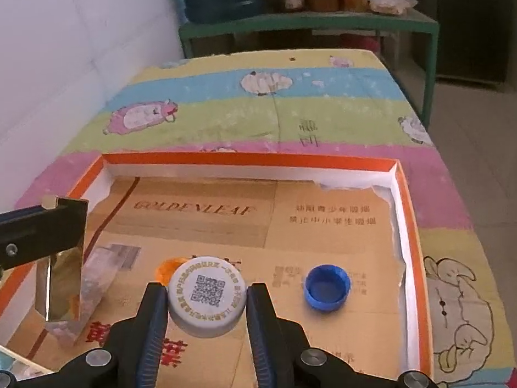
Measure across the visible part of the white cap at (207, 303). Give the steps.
Actual size ≈ 3.0 cm
Edges: (207, 256), (207, 337)
Size in the image = 337 − 256 = 81 px
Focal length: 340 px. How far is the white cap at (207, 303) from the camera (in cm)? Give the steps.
Depth = focal length × actual size ÷ size in the image = 340 × 3.0 ÷ 81 = 12.6 cm
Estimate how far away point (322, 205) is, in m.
0.277
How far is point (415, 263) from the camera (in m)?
0.192
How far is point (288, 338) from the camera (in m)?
0.089
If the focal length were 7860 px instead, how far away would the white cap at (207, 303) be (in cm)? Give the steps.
Depth = focal length × actual size ÷ size in the image = 7860 × 3.0 ÷ 81 = 291.1 cm
